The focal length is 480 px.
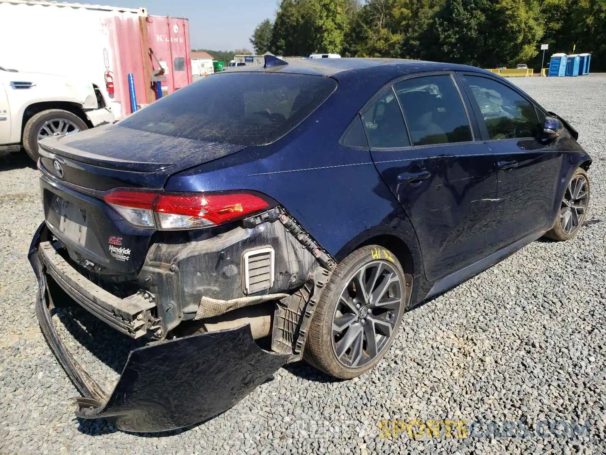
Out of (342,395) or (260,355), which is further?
(342,395)

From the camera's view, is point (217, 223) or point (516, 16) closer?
point (217, 223)

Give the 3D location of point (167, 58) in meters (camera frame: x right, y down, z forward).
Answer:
(-3.39, -4.20, 11.99)

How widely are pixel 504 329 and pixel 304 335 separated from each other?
166cm

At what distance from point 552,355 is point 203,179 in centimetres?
240

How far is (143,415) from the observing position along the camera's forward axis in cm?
205

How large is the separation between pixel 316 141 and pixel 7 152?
718 centimetres

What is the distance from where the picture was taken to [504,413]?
2.50m

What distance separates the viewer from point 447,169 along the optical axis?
2.98 meters

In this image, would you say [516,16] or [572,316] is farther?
[516,16]

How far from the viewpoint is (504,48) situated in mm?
49125

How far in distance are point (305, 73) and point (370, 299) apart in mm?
1401

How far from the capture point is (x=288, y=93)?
2.73 metres

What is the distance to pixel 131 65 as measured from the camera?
11305 millimetres

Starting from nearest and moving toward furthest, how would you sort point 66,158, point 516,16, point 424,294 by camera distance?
point 66,158, point 424,294, point 516,16

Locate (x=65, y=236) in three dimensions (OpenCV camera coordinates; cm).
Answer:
(-128, 5, 258)

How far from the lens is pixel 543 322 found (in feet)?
11.0

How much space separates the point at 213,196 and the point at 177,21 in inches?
455

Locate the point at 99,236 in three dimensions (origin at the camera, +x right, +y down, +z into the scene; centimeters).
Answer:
(-95, 4, 225)

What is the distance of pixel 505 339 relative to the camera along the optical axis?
3176 mm

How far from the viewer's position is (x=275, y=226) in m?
2.18

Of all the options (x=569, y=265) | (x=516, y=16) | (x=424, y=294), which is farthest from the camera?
(x=516, y=16)

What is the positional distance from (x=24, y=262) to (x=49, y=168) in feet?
6.72
